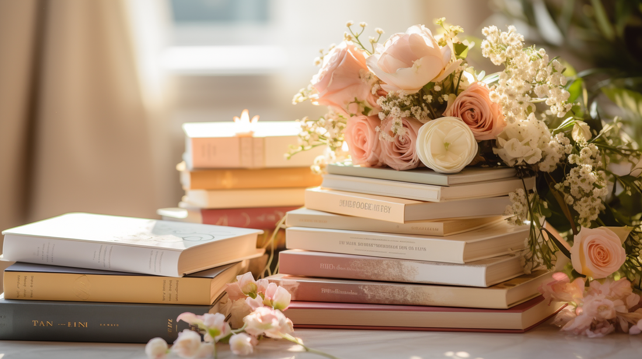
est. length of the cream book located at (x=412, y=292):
27.1 cm.
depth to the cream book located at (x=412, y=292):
75.7 cm.
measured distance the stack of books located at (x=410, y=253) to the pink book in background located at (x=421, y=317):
6.4 cm.
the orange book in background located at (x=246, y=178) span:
17.2 cm.
